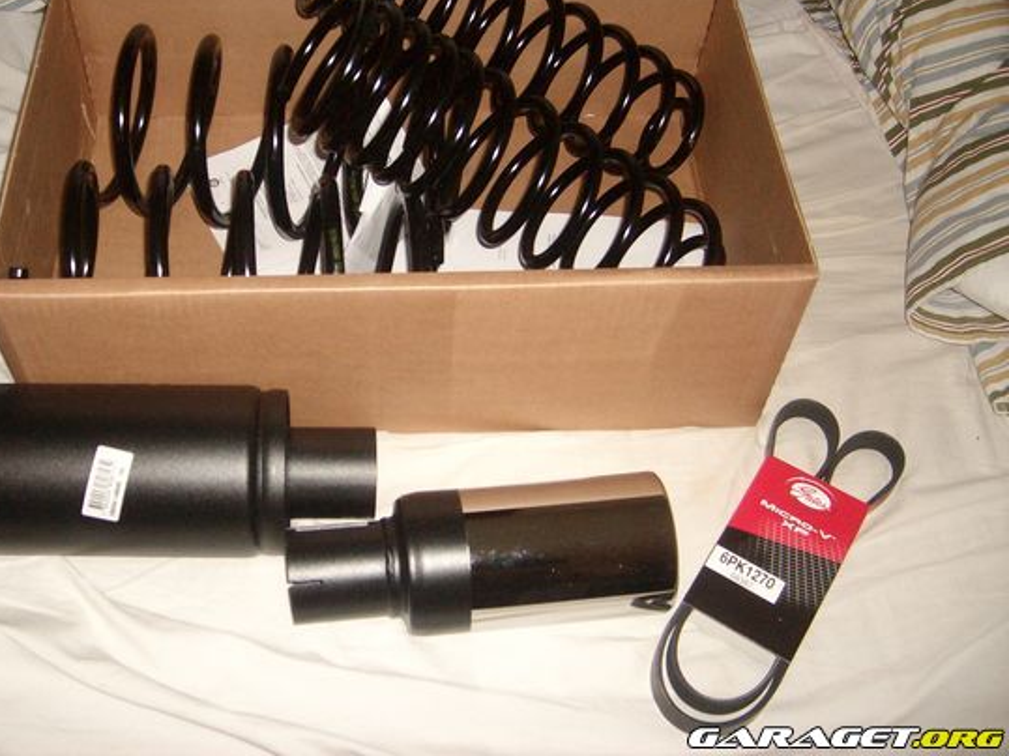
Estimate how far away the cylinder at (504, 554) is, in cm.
87.9
